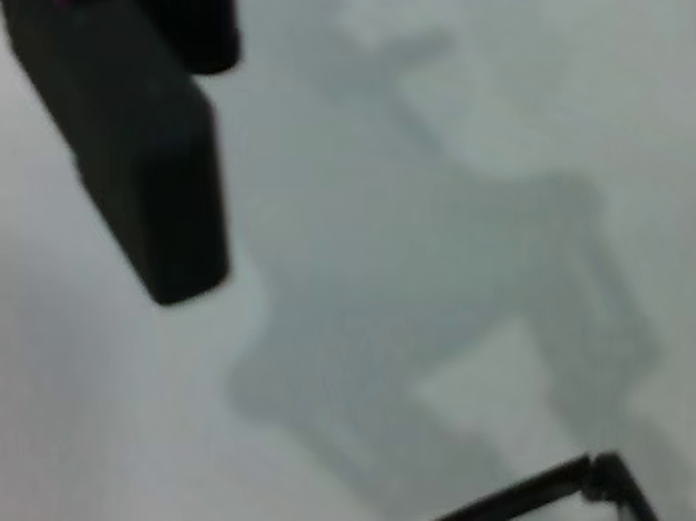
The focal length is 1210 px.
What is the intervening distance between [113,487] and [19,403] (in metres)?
0.034

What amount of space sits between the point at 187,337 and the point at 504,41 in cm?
11.2

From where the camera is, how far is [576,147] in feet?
0.978

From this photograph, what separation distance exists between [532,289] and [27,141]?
148 mm

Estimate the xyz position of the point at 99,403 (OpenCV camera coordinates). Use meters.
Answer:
(-0.059, 0.035, 0.299)

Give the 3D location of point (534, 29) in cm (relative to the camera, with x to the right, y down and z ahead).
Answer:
(4.9, -6.1, 31.8)

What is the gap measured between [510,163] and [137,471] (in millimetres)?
116

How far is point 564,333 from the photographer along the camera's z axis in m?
0.282

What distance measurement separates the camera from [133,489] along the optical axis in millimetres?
289

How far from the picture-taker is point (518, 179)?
0.974 ft

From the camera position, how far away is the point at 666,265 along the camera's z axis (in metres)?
0.280

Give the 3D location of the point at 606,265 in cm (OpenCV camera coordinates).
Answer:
(6.1, 0.1, 28.3)

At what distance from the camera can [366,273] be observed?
297 millimetres

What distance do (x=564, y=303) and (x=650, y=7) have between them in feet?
0.287

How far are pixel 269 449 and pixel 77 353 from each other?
57mm

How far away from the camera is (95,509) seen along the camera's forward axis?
0.950 feet

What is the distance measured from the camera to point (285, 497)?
280 mm

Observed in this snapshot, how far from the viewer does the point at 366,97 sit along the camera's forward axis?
12.57 inches
